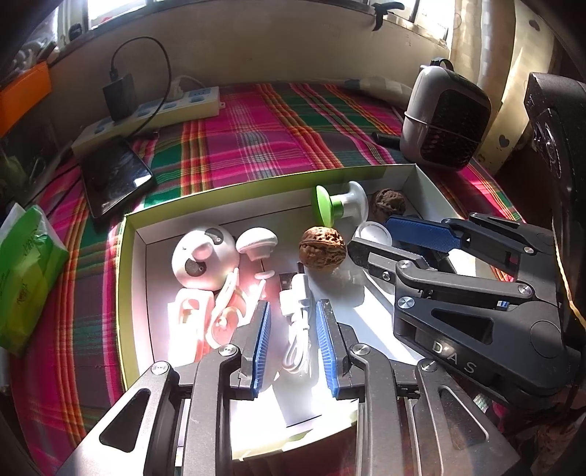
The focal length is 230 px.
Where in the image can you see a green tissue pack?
(26, 271)

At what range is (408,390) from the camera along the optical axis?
62 millimetres

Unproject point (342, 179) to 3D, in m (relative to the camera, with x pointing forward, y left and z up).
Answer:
(0.164, -0.037, 0.053)

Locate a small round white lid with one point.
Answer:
(374,233)

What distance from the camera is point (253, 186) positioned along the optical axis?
0.467 ft

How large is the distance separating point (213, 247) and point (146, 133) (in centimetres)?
24.7

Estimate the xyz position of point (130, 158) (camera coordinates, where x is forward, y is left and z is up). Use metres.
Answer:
(0.189, 0.181, 0.101)

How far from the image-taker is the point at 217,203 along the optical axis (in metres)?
0.142

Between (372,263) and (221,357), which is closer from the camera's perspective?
(221,357)

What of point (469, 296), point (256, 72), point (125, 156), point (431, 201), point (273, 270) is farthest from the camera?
point (256, 72)

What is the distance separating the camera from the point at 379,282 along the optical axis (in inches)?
5.85

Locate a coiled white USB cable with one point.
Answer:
[297, 311]

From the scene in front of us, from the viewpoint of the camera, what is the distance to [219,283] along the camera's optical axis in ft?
0.416

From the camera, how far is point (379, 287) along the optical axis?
0.481ft

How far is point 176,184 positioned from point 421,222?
0.202 metres

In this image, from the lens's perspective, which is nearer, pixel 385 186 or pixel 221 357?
pixel 221 357

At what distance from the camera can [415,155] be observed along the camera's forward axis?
0.725 feet

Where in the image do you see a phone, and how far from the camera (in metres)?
(114, 176), 0.174 metres

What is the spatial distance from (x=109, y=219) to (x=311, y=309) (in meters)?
0.192

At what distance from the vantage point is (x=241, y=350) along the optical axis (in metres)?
0.081

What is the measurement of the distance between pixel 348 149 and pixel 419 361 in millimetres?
231
